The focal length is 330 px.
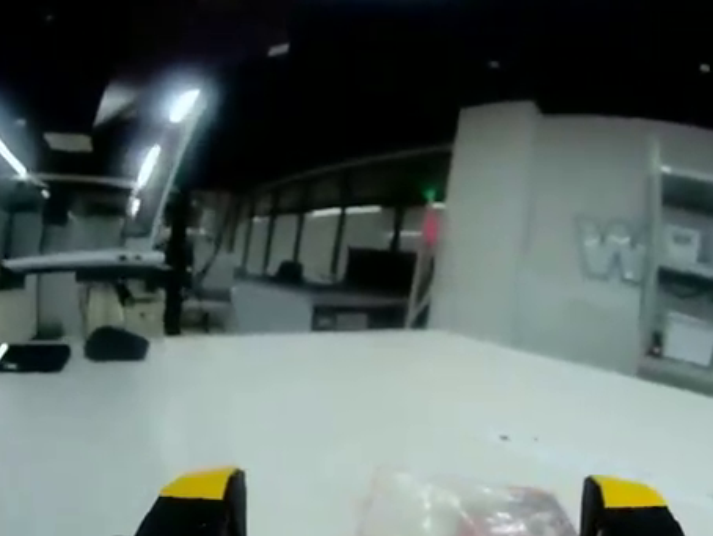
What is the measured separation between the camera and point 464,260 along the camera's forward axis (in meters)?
2.594

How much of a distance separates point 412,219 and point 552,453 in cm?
359.2

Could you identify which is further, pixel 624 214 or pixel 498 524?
pixel 624 214

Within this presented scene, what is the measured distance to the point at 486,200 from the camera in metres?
2.544

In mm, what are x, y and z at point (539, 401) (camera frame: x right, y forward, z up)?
(258, 392, -184)

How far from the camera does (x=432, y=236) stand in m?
2.711

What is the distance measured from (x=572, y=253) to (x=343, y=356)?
230.4 centimetres

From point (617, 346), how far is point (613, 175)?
4.409 feet

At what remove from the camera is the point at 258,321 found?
2403mm

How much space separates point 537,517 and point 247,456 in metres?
0.201

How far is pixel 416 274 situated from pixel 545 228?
3.676 ft

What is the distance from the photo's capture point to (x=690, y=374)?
104.0cm

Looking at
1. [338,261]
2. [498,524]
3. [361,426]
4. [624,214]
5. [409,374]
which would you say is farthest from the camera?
[338,261]

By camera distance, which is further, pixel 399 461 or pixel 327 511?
pixel 399 461

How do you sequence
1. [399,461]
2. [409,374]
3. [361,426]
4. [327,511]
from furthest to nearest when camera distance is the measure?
[409,374]
[361,426]
[399,461]
[327,511]

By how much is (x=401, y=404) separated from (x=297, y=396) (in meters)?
0.118

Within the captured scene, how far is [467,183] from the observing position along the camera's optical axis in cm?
266.7

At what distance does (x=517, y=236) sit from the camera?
7.698ft

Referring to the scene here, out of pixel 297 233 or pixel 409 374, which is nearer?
pixel 409 374

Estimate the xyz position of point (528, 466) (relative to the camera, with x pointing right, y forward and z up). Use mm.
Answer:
(144, 219, -166)

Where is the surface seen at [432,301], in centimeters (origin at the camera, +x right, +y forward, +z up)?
(63.7, 272.9, -27.2)

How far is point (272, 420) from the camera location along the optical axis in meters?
0.276

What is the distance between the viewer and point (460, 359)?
63.0cm
